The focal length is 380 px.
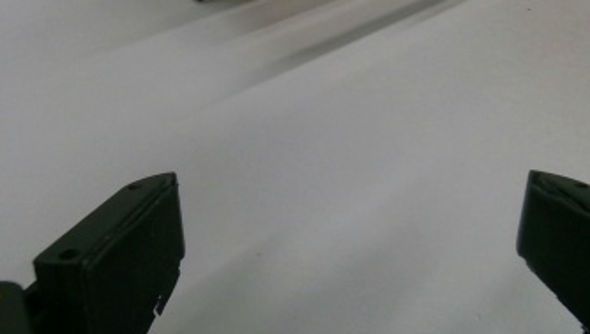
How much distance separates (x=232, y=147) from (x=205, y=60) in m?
0.057

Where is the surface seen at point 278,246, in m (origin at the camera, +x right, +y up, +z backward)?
(-0.006, -0.027, -0.131)

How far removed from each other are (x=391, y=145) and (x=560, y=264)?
0.088 meters

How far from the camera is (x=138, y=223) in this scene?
0.070 m

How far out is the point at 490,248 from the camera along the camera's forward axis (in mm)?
132

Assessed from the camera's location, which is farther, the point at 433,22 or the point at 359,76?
the point at 433,22

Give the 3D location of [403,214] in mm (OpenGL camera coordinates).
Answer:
(40, -18, -140)

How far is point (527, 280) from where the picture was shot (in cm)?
12.5

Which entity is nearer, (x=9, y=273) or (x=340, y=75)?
(x=9, y=273)

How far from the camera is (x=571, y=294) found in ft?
0.250

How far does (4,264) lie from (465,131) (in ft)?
0.585

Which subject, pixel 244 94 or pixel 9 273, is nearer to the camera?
pixel 9 273

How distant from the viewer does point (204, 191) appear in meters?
0.144

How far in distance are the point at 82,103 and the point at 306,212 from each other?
111 mm

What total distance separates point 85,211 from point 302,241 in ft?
0.253

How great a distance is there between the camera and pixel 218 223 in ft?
0.446

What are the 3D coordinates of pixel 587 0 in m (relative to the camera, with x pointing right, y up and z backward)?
(0.185, 0.105, -0.234)

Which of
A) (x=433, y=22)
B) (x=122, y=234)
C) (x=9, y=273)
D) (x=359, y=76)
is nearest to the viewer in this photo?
(x=122, y=234)

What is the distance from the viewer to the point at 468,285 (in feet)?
0.407

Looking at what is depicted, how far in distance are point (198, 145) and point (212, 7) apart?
10.1cm

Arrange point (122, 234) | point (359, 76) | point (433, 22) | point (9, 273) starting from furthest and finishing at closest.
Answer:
1. point (433, 22)
2. point (359, 76)
3. point (9, 273)
4. point (122, 234)

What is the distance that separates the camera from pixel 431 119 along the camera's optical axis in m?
0.169

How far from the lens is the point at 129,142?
0.157 metres
